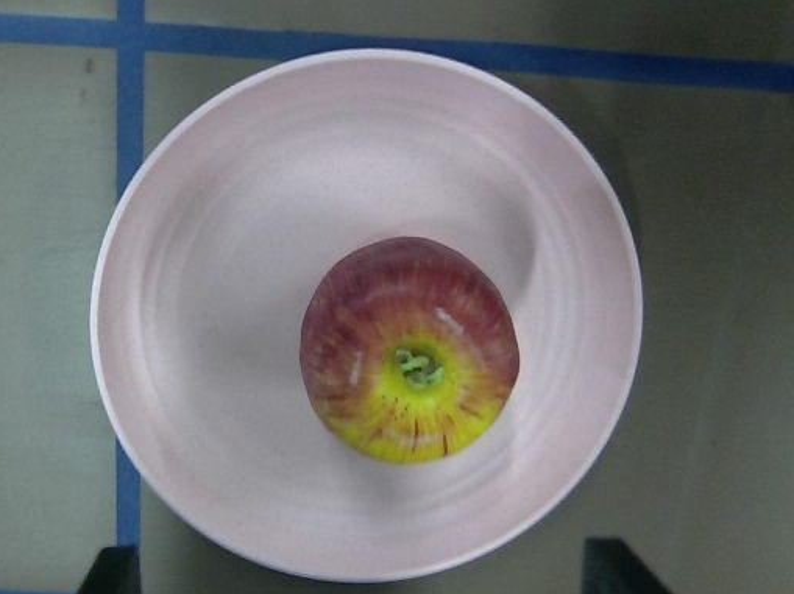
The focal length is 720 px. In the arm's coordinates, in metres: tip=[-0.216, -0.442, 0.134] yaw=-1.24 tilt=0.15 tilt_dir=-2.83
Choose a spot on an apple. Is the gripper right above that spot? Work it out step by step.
Apple: pixel (407, 351)
Where the gripper would land: (339, 432)
Error right in the picture ≈ 0.020 m
Error up in the picture ≈ 0.026 m
Picture right, in the arm's axes = (cos(yaw), sin(yaw)) = (cos(-1.24), sin(-1.24)) = (0.325, -0.946)
Picture up, in the arm's axes = (-sin(yaw), cos(yaw)) = (0.946, 0.325)
Move = error right × picture right + error up × picture up = 0.020 × (0.325, -0.946) + 0.026 × (0.946, 0.325) = (0.031, -0.010) m
Target = tip + move = (-0.216, -0.442) + (0.031, -0.010) = (-0.185, -0.452) m
Length of the move = √(0.031² + (-0.010)²) = 0.033 m
Lined up (within 0.02 m)? 0.033 ≥ 0.02, so no
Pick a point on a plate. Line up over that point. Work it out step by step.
Plate: pixel (342, 150)
Where the gripper would land: (339, 432)
Error right in the picture ≈ 0.004 m
Error up in the picture ≈ 0.083 m
Picture right, in the arm's axes = (cos(yaw), sin(yaw)) = (cos(-1.24), sin(-1.24)) = (0.325, -0.946)
Picture up, in the arm's axes = (-sin(yaw), cos(yaw)) = (0.946, 0.325)
Move = error right × picture right + error up × picture up = 0.004 × (0.325, -0.946) + 0.083 × (0.946, 0.325) = (0.080, 0.023) m
Target = tip + move = (-0.216, -0.442) + (0.080, 0.023) = (-0.136, -0.419) m
Length of the move = √(0.080² + 0.023²) = 0.083 m
Lined up before the move (within 0.02 m)? 0.083 ≥ 0.02, so no
